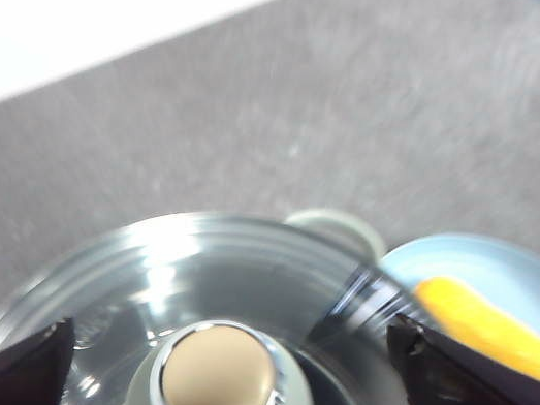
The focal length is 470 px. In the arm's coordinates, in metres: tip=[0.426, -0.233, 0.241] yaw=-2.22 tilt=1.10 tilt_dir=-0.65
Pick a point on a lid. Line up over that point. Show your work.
Lid: at (158, 276)
Where the gripper would land: (234, 387)
Error right in the image ~ -0.044 m
Error up in the image ~ 0.094 m
Image right, in the arm's axes = (cos(yaw), sin(yaw)) = (cos(-2.22), sin(-2.22)) = (-0.605, -0.797)
Image up, in the arm's axes = (-sin(yaw), cos(yaw)) = (0.797, -0.605)
Move = error right * image right + error up * image up = -0.044 * (-0.605, -0.797) + 0.094 * (0.797, -0.605) = (0.102, -0.022) m
Target = tip + move = (0.426, -0.233) + (0.102, -0.022) = (0.528, -0.255) m
Length of the move = sqrt(0.102**2 + (-0.022)**2) = 0.104 m
Already lined up (within 0.02 m)? 0.104 >= 0.02, so no
